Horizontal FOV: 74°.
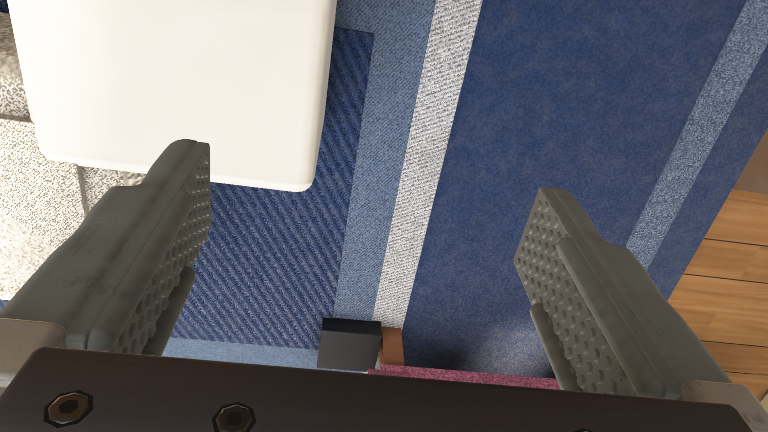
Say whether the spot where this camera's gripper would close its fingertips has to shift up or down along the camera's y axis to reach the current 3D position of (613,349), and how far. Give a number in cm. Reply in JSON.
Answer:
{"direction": "down", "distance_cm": 2.9}

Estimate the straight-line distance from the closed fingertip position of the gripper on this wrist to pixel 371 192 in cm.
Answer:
118.0

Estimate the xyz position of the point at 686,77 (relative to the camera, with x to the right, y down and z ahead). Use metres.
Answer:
(0.720, -0.330, 1.216)

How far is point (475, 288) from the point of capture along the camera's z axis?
152.7cm

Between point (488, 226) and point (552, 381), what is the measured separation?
1.616ft

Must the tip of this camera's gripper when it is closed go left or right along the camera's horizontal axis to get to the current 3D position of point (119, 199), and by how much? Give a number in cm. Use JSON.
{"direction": "left", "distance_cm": 5.3}

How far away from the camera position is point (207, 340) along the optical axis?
61.94 inches

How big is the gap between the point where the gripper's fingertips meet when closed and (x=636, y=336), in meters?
0.080

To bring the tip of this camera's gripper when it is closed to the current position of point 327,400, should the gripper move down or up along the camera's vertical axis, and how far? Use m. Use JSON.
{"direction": "down", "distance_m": 0.026}

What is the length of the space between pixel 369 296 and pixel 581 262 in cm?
141.5

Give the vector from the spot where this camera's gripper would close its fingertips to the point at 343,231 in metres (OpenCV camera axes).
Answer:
(-0.107, 0.045, 1.233)

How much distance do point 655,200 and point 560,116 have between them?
0.388 metres

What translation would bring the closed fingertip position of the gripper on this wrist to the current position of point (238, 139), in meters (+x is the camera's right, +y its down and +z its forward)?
(-0.245, -0.128, 0.718)

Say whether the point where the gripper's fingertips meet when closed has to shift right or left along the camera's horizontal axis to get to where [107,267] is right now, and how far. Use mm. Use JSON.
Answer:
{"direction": "left", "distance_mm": 46}

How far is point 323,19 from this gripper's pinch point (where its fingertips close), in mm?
704

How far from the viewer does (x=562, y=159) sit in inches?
51.81

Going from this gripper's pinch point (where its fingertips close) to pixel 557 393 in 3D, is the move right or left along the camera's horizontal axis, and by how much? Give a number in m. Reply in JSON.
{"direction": "right", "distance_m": 0.027}

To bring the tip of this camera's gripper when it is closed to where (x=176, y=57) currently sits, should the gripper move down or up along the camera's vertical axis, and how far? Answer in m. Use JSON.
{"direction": "up", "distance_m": 0.244}

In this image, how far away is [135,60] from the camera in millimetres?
797

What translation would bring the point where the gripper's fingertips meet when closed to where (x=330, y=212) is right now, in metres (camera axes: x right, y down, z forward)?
(-0.139, -0.006, 1.200)
